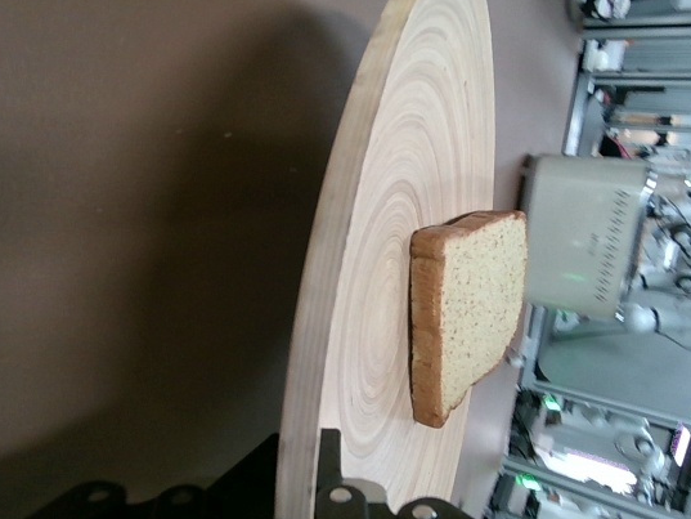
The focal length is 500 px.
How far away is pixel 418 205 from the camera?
233 mm

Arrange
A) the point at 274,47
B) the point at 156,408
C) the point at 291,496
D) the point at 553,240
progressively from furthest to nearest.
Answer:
the point at 553,240 → the point at 274,47 → the point at 156,408 → the point at 291,496

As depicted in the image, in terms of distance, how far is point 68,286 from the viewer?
0.13 metres

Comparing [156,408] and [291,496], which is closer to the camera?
[291,496]

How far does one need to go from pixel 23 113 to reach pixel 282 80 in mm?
105

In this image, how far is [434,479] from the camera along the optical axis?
300mm

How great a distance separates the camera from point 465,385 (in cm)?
28.3

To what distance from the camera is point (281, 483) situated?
0.11 m

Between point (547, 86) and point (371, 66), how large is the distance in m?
0.87

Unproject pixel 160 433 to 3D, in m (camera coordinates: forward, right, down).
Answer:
(0.170, -0.065, 0.061)

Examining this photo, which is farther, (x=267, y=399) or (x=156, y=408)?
(x=267, y=399)

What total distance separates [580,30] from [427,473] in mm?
1262

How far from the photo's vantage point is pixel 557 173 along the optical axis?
80.3 cm

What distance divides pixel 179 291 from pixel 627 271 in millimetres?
787

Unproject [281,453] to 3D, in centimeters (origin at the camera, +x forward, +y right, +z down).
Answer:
(10.9, -1.4, 4.3)

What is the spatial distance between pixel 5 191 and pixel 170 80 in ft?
0.20

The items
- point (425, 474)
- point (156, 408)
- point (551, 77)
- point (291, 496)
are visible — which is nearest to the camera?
point (291, 496)

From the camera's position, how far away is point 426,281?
0.23 meters

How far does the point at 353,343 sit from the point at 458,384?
0.12 m

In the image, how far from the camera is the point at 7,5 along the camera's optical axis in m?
0.11

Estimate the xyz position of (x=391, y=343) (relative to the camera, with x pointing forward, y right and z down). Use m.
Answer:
(0.221, 0.020, 0.037)

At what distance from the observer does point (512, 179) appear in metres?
0.73

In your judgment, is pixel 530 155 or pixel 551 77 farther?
pixel 551 77
